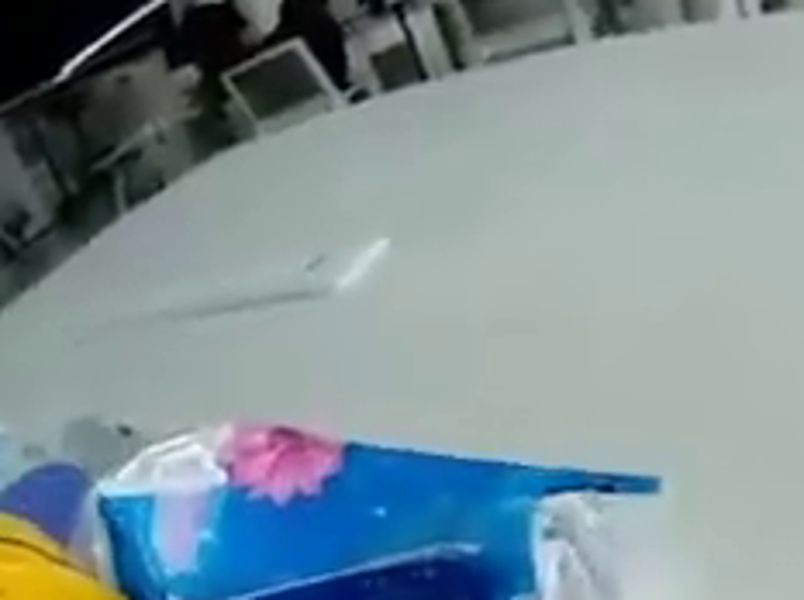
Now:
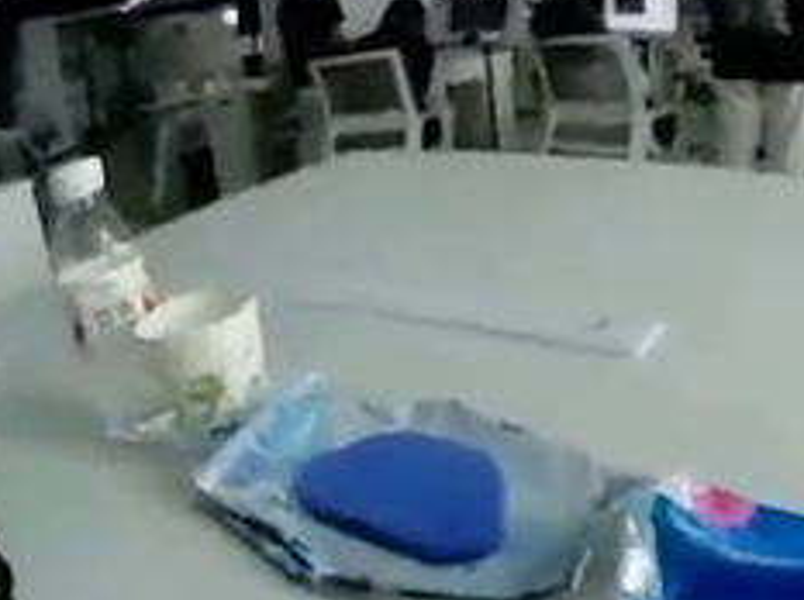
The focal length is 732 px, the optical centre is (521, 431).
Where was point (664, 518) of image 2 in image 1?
[121, 530]
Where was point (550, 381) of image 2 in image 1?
[233, 353]
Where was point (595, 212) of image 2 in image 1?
[405, 134]
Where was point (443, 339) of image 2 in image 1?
[165, 336]
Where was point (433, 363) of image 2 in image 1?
[139, 369]
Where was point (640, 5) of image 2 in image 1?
out of view
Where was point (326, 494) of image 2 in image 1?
out of view
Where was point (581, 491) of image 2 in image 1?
hidden
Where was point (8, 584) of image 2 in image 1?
out of view
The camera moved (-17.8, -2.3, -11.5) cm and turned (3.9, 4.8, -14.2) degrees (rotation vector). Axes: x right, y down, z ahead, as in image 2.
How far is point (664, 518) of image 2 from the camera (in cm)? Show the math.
Same point in image 1: (121, 530)
Lens distortion: too large to triangulate
Estimated depth: about 27.3 cm
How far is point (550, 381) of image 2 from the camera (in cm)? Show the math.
Same point in image 1: (233, 353)
Lens distortion: too large to triangulate
Estimated depth: about 44.8 cm
